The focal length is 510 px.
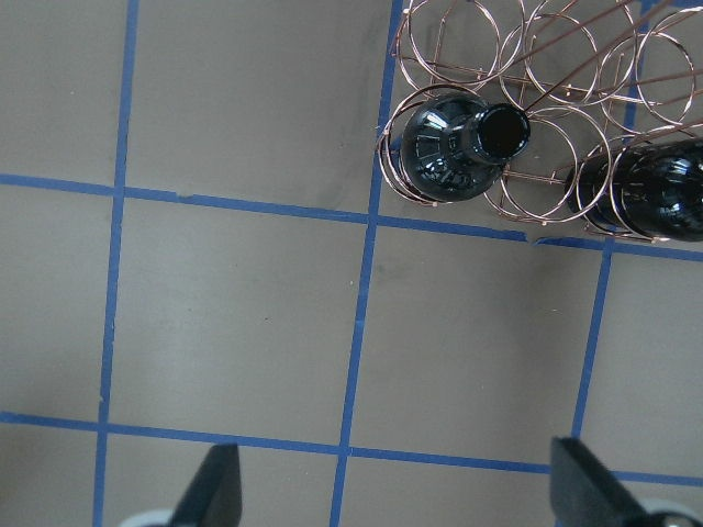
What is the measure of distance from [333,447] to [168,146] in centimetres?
34.0

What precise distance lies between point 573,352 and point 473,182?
28.0cm

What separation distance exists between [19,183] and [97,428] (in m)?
0.253

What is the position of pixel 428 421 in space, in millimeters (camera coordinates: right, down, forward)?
(73, 165, 521)

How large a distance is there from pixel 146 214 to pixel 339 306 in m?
0.207

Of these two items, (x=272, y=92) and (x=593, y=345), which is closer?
(x=272, y=92)

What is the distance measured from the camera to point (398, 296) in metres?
0.505

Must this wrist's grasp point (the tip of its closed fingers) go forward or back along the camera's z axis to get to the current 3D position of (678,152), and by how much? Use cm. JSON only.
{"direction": "forward", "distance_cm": 18.6}

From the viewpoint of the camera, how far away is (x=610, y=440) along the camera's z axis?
52.9cm

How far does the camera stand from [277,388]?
513 mm

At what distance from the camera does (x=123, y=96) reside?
0.475 meters

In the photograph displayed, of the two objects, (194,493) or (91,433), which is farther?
(91,433)

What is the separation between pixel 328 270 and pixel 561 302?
0.236 meters

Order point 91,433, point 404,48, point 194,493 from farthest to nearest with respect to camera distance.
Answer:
point 91,433
point 404,48
point 194,493

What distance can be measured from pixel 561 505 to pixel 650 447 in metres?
0.486

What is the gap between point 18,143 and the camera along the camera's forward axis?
1.567ft

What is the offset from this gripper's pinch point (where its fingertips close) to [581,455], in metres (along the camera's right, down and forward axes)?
(0.047, -0.010, -0.029)

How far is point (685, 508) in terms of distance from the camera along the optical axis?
541 millimetres

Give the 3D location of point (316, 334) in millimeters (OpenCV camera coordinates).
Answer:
(-41, 74, 507)

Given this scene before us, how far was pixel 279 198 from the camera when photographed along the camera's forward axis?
0.491 m

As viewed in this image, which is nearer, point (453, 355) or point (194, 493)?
point (194, 493)

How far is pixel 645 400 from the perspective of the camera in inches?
20.66

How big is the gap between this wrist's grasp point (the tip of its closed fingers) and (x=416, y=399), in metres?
0.371

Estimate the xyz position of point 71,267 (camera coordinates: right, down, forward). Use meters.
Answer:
(-0.278, 0.007, 0.493)

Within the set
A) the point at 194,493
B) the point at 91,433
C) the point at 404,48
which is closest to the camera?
the point at 194,493

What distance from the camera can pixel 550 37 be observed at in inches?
18.91

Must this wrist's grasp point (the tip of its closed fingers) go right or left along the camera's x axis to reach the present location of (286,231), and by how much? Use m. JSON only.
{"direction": "left", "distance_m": 0.081}
